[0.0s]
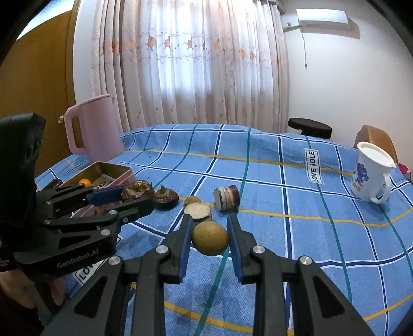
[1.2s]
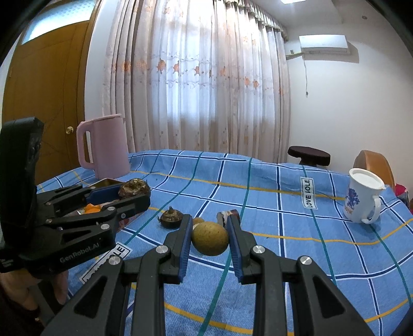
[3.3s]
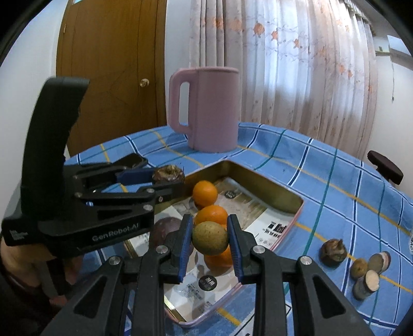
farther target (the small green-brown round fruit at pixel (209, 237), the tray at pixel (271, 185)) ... the tray
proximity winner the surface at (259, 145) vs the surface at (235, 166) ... the surface at (235, 166)
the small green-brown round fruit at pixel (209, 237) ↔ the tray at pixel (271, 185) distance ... 14.9 cm
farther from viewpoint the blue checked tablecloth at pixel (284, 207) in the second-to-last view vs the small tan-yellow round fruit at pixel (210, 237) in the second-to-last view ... the blue checked tablecloth
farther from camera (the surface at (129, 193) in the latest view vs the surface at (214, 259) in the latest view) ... the surface at (214, 259) in the latest view
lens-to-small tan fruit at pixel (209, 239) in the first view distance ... 9.9 cm
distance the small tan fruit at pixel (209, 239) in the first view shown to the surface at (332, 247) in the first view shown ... 17.0 cm
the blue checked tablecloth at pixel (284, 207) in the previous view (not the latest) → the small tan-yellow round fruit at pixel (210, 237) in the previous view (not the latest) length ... 26.1 cm
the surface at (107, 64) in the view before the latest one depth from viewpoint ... 69.5 cm
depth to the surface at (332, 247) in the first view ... 14.1 cm
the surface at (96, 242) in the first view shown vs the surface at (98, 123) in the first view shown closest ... the surface at (96, 242) in the first view shown
